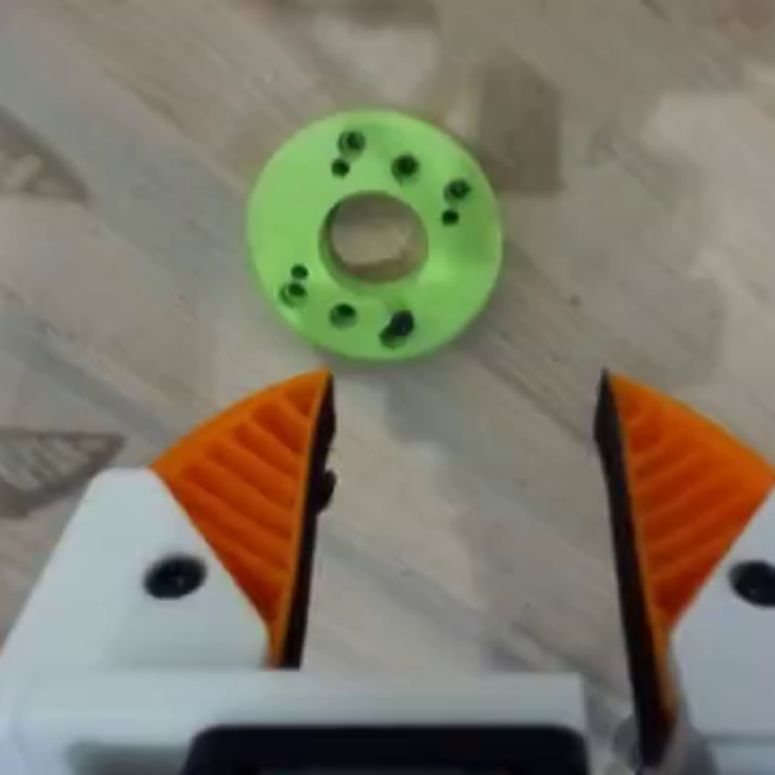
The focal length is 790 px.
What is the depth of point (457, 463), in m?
0.33
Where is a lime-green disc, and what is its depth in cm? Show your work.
Pixel: (375, 151)
Edges: (248, 236), (502, 236)
Apparent size = 502 - 248 = 254 px
Physical size ≈ 8.8 cm
Distance from the camera = focal length * physical size / apparent size = 790 * 8.8 / 254 = 27.4 cm
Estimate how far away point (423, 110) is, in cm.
27.4
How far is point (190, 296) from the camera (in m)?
0.30
